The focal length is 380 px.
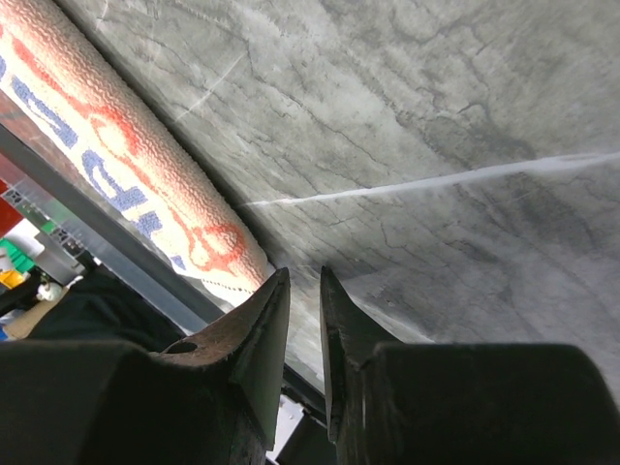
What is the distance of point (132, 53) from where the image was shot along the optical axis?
0.115 meters

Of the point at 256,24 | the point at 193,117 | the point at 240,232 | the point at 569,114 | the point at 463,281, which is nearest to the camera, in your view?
the point at 569,114

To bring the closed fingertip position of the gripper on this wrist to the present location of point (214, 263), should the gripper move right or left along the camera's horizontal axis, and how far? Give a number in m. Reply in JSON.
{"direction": "left", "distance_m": 0.039}

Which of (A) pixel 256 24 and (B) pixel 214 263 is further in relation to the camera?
(B) pixel 214 263

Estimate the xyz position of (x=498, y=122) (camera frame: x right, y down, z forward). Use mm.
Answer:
(30, -18, 63)

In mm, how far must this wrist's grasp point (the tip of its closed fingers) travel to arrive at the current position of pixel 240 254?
28

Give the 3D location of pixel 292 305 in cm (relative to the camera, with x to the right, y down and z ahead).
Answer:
(-1.4, 4.1, 21.0)

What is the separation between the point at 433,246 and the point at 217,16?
0.243 feet

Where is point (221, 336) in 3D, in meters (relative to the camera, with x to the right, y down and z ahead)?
(-0.021, 0.023, 0.083)

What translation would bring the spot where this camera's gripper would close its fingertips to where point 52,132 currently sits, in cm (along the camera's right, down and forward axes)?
(-11.2, -6.2, 1.8)

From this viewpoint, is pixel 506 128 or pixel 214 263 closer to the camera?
pixel 506 128

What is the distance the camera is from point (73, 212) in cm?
44.7

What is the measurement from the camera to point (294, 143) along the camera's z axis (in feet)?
0.330

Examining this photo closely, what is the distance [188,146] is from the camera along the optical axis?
0.461 ft

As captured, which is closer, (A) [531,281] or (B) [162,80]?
(A) [531,281]

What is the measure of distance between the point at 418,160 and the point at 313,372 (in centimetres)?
27.4

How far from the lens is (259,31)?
0.079 meters

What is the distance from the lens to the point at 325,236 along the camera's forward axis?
12.8cm

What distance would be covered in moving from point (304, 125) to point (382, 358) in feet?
0.231

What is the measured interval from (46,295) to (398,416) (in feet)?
4.027

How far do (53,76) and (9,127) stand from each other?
0.266 metres

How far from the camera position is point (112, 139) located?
13.8 centimetres

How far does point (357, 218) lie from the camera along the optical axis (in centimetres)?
10.9

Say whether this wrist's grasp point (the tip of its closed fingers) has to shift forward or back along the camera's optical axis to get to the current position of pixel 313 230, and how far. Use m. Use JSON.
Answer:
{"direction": "back", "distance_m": 0.020}

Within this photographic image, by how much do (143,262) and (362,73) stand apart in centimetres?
39.0

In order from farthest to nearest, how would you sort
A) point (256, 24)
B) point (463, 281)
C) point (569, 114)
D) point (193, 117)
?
point (193, 117) > point (463, 281) > point (256, 24) > point (569, 114)

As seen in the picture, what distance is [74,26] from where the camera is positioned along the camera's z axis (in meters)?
0.124
